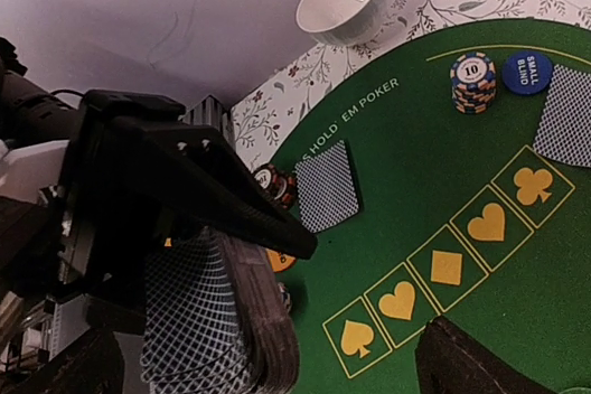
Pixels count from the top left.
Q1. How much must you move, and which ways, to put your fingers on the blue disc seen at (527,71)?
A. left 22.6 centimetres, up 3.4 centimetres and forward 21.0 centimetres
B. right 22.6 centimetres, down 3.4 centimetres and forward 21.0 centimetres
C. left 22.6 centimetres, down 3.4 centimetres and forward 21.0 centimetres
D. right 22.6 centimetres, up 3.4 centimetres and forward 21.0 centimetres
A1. D

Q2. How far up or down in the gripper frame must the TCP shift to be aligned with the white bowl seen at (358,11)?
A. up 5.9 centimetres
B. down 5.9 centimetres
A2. A

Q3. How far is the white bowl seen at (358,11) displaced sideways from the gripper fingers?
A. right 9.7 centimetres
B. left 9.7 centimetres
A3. A

